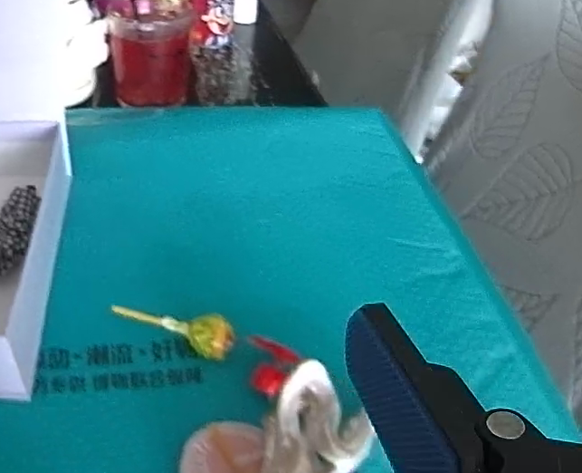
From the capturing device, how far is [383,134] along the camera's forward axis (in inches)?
20.65

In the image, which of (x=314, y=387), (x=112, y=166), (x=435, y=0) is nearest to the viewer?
(x=314, y=387)

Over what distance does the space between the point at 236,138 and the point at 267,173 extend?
0.055 metres

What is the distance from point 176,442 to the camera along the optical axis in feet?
0.967

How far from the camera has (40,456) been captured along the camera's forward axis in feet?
0.884

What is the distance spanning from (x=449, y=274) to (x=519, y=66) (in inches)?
10.80

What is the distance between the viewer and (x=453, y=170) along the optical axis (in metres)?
0.617

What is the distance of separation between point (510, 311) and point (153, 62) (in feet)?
1.284

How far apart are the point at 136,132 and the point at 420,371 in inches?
17.87

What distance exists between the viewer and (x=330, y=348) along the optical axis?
359 millimetres

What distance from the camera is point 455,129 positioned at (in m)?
0.617

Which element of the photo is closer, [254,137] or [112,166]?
[112,166]

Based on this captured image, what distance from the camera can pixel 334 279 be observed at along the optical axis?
0.402m

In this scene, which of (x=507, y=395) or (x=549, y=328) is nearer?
(x=507, y=395)

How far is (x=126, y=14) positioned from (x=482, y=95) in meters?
0.393

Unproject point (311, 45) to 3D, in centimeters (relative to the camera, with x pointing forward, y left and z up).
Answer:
(103.8, -4.9, 36.3)

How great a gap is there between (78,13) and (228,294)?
32.1cm

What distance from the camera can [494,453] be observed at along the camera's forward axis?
7.9 cm

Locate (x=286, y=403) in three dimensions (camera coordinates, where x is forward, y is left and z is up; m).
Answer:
(0.279, 0.000, -0.086)

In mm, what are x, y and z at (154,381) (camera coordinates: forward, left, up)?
(322, 78, -89)

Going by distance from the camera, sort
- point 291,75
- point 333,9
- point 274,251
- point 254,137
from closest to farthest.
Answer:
1. point 274,251
2. point 254,137
3. point 291,75
4. point 333,9

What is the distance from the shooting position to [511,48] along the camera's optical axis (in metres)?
0.551

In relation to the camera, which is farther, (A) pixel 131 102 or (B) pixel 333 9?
(B) pixel 333 9
